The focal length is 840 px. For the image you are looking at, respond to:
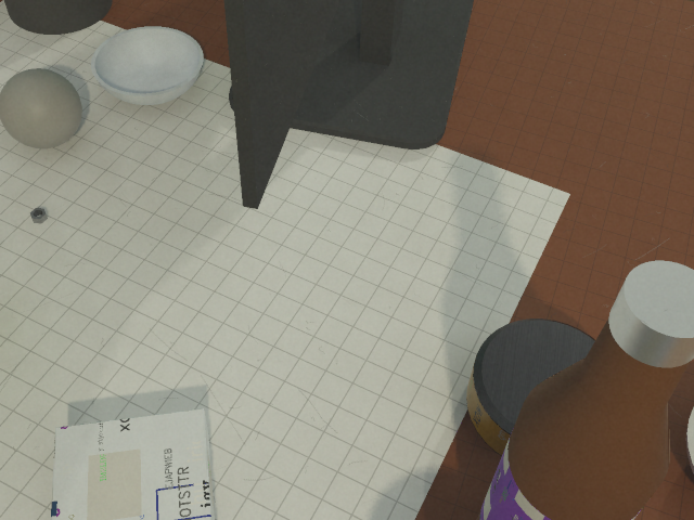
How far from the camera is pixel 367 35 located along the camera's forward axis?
659 millimetres

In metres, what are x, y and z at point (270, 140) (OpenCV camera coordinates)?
(-0.039, -0.062, 0.433)

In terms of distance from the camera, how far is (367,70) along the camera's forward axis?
672 mm

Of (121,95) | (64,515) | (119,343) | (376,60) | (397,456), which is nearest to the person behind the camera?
(64,515)

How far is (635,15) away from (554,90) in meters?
0.139

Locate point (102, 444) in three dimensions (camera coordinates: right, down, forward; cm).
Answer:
(-12.8, 9.7, 44.2)

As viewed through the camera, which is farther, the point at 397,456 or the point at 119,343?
the point at 119,343

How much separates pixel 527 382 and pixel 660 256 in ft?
0.568

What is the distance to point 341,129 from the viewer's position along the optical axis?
2.066 ft

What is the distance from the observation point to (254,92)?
0.383 meters

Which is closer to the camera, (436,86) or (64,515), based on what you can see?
(64,515)

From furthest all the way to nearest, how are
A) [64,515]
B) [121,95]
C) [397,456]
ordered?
[121,95] > [397,456] > [64,515]

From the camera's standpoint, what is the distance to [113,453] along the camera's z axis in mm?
439

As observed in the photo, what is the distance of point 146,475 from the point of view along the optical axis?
0.433 meters

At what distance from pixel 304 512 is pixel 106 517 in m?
0.103

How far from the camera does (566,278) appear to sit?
56.1 cm

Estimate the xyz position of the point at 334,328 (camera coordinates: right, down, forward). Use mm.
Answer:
(-8, 43, 528)

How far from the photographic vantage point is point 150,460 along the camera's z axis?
43.7cm

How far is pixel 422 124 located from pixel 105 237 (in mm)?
246

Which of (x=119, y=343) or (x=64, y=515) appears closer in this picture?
(x=64, y=515)

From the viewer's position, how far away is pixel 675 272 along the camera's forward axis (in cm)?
26.9

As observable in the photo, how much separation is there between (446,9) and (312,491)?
44.8cm

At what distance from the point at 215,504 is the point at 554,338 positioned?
0.696 ft
